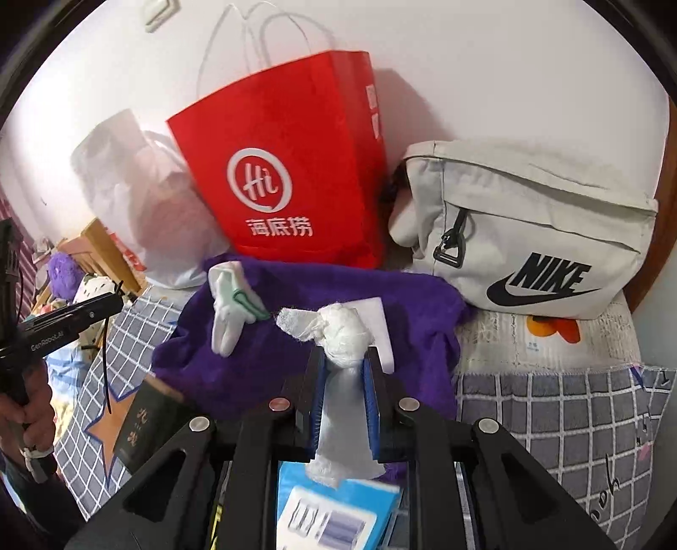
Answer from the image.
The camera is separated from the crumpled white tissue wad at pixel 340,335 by 12.1 cm.
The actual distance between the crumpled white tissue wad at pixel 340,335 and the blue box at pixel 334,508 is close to 12.9 cm.
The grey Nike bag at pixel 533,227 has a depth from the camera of 19.0 cm.
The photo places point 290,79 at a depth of 16.8 cm.
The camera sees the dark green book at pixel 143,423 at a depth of 18.7 cm.
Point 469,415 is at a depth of 20.3 cm.
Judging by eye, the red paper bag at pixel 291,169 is 23.9 cm from the camera.
